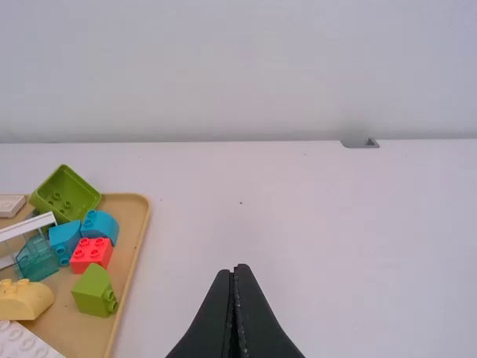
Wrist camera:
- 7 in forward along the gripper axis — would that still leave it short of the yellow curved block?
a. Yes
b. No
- b
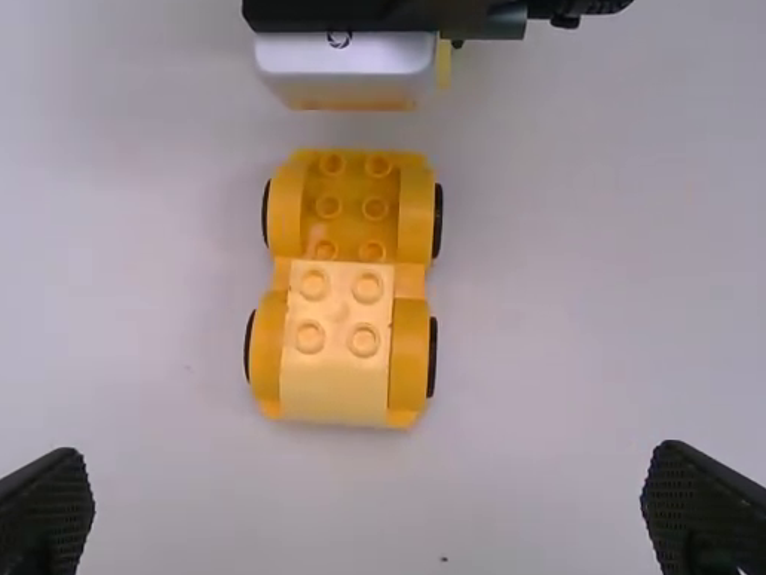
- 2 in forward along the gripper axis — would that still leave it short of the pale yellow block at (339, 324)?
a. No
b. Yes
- b
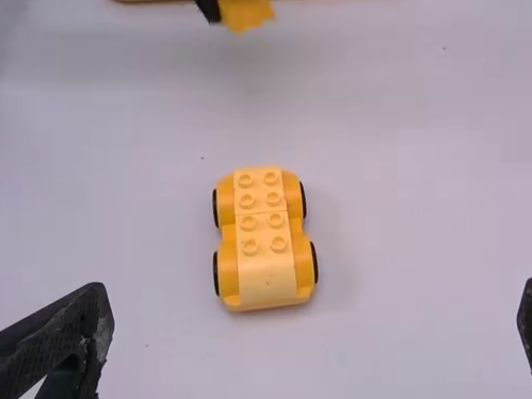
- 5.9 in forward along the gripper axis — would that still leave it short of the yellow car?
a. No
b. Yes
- a
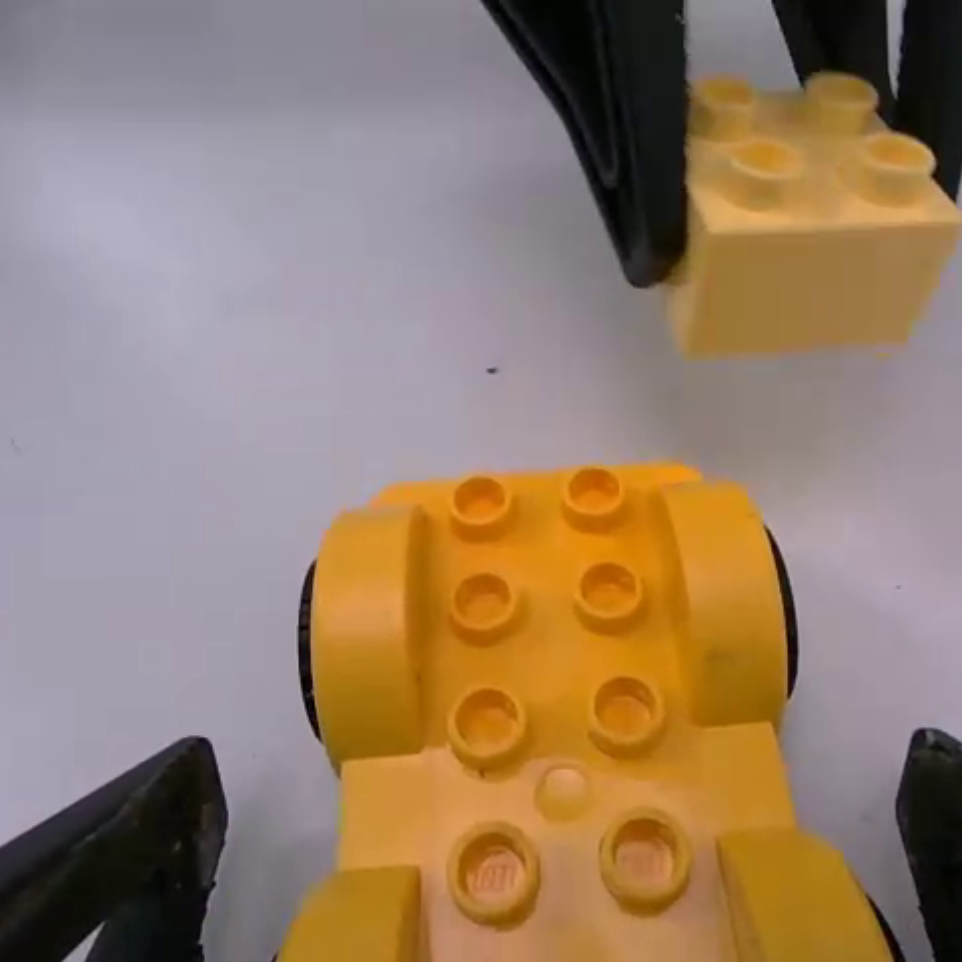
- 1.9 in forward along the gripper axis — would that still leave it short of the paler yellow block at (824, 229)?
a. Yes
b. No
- b
